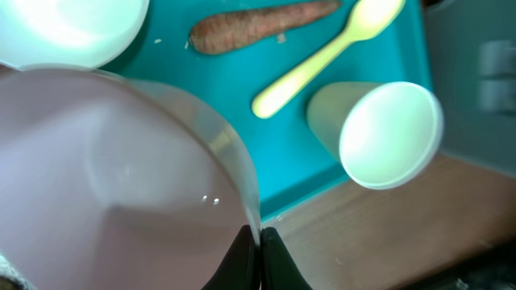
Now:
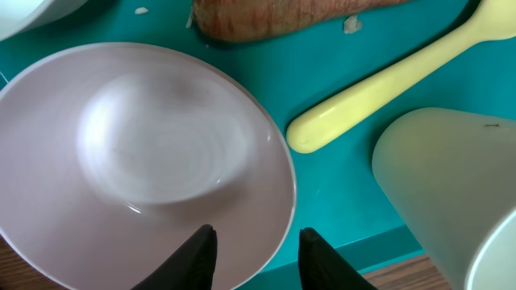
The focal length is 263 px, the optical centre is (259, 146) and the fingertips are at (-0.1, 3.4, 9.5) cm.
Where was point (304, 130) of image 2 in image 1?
[261, 103]
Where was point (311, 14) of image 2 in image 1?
[256, 35]
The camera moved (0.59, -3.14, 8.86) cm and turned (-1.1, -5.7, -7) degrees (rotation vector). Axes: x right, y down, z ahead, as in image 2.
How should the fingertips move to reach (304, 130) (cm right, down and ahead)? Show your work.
Match in image 1: (261, 103)
Lens distortion: small
Without the rotation = (261, 103) rotated by (1.1, 5.7, 7) degrees = (293, 100)
Shift in y = 100 - 130 = -30 px
Pixels from centre = 100 - 146 = -46 px
Depth = (focal length * move down - pixels from centre * move ahead) / shift = (263 * (-3.14) - (-46) * 8.86) / (-30) = (-825.82 - (-407.56)) / (-30) = -418.26 / (-30) = 13.9 cm
Right of the camera = (x - centre x) * depth / focal length = (304 - 259) * 13.9 / 263 = 2.4 cm
Down from the camera = (y - centre y) * depth / focal length = (130 - 146) * 13.9 / 263 = -0.8 cm
From the fingertips = (right, down, depth) - fingertips = (2.4, -0.8, 13.9) - (-0.1, 3.4, 9.5) = (2.5, -4.2, 4.4) cm
Between the fingers? no
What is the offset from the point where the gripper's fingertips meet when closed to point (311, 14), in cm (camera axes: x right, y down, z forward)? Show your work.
Match in image 1: (256, 35)
Lens distortion: small, but the parallax is too slight for a reliable depth
Depth ≈ 10.5 cm
Right of the camera = (x - centre x) * depth / focal length = (311 - 259) * 10.5 / 263 = 2.1 cm
Down from the camera = (y - centre y) * depth / focal length = (14 - 146) * 10.5 / 263 = -5.3 cm
From the fingertips = (right, down, depth) - fingertips = (2.1, -5.3, 10.5) - (-0.1, 3.4, 9.5) = (2.2, -8.7, 1.0) cm
Between the fingers? no
